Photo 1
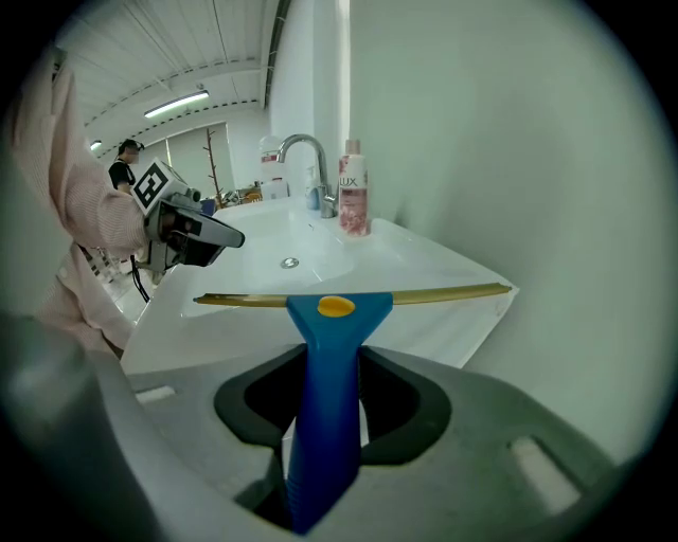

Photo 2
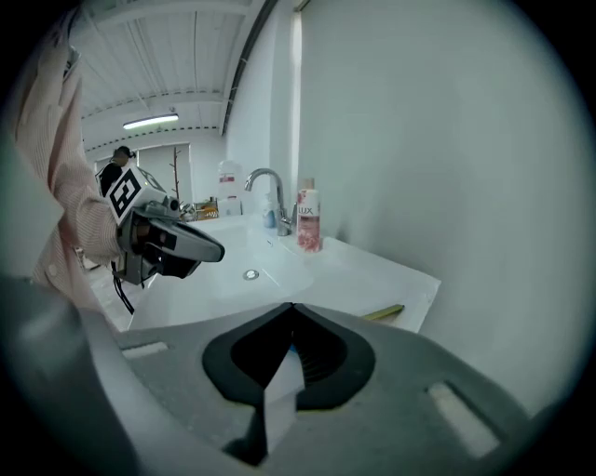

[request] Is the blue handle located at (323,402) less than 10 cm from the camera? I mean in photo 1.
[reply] Yes
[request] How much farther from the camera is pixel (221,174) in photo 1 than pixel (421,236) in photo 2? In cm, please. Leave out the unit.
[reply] 302.8
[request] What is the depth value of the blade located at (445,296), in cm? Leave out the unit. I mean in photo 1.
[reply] 13.6
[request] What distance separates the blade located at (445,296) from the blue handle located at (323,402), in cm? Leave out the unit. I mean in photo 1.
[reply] 13.7
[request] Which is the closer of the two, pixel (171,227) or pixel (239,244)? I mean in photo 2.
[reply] pixel (171,227)
